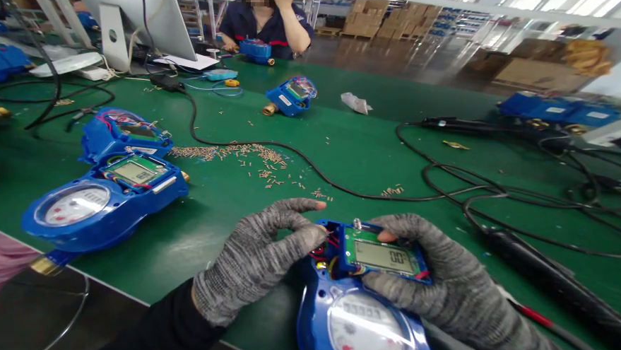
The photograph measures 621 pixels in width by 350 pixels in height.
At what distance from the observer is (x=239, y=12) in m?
0.92

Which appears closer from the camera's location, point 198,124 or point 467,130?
point 198,124

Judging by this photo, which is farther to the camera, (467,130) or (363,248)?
(467,130)

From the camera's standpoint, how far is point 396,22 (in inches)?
279.67

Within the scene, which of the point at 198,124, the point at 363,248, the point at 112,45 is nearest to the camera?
the point at 363,248

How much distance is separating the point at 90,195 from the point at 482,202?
618 millimetres

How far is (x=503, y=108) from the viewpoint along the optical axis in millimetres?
848

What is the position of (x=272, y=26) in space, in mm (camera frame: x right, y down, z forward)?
(-188, -997, 937)

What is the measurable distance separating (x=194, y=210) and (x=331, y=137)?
1.213 feet

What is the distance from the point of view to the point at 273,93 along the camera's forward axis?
20.97 inches

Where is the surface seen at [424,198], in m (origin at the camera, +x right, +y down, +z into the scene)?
(0.201, 0.050, 0.452)

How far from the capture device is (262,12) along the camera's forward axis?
0.88m

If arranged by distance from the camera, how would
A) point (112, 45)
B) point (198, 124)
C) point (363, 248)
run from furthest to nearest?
point (112, 45)
point (198, 124)
point (363, 248)

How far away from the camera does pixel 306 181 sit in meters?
0.42

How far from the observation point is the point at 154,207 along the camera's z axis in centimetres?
26.7

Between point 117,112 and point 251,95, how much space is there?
1.365 feet

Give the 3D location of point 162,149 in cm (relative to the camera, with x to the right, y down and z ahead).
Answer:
(-26.2, -5.7, 34.9)

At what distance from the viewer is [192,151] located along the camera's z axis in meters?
0.42

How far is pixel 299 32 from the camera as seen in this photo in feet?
2.83

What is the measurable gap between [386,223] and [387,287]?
6.3cm

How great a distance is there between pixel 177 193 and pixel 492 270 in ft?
1.49

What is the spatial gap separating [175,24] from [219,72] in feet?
0.74
